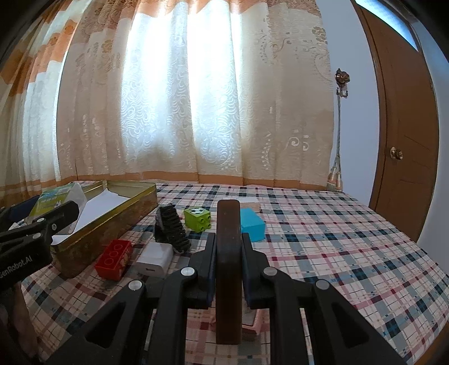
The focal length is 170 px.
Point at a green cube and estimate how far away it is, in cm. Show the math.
Position in the image: (197, 218)
Edge pixels: (196, 206), (199, 232)
Size in pixels = √((199 - 196)² + (232 - 206)²) = 26 px
Physical size ≈ 4.8 cm
Distance from the camera = focal length × physical size / size in pixels = 170 × 4.8 / 26 = 31.4 cm
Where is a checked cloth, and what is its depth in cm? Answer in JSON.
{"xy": [350, 252], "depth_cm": 22.4}
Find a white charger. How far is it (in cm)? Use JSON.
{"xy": [154, 259], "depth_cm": 18.7}
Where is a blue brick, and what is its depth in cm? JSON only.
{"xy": [251, 223], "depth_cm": 26.7}
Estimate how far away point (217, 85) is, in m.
0.452
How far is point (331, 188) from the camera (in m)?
0.566
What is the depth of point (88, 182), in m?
0.560
